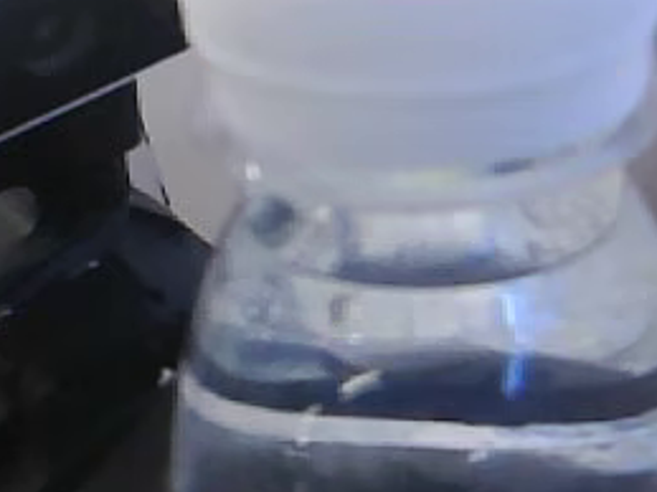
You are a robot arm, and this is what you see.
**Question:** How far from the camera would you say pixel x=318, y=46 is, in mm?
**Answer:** 87 mm or so.

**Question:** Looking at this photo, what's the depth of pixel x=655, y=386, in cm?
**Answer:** About 9.3 cm.

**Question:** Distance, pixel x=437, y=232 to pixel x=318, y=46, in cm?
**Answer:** Just about 1.6 cm.

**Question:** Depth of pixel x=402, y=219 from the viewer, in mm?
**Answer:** 90 mm, roughly.

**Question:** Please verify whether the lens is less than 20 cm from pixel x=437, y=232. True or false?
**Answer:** true

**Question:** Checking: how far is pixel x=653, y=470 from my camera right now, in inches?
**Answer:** Around 3.6 in.

